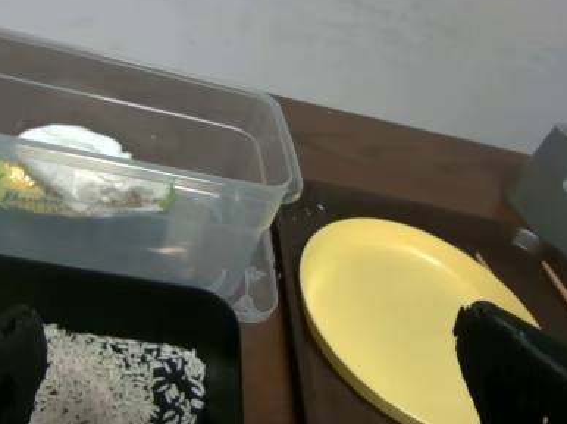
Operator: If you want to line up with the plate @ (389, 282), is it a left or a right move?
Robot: right
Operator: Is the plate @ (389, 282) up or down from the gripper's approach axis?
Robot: down
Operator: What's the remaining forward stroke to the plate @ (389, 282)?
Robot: roughly 22 centimeters
